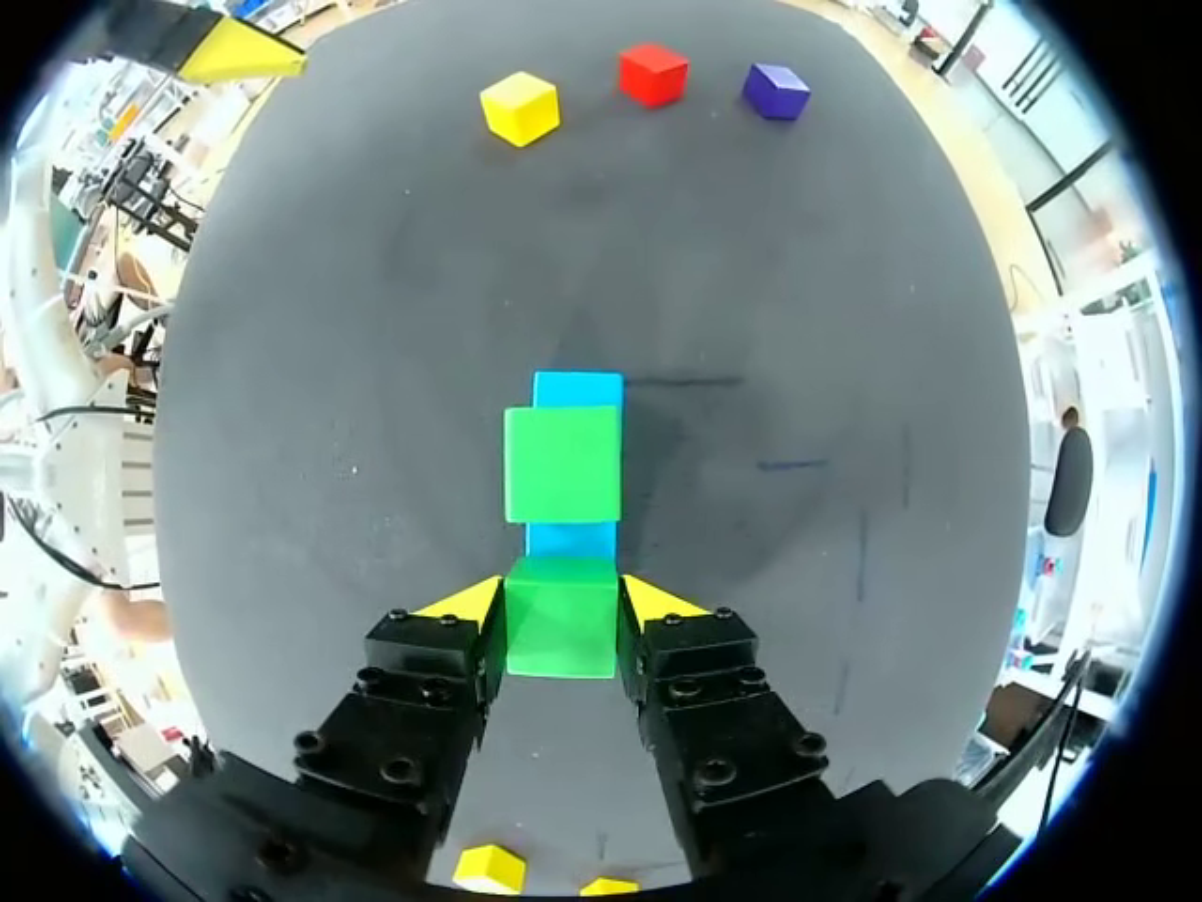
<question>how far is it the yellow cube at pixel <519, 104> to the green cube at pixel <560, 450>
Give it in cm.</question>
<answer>About 17.5 cm apart.</answer>
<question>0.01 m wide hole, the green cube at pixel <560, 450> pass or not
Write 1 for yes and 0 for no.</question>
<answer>0</answer>
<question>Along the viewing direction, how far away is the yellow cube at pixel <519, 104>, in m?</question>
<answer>Close to 0.144 m.</answer>
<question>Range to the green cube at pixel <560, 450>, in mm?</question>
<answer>That's 101 mm.</answer>
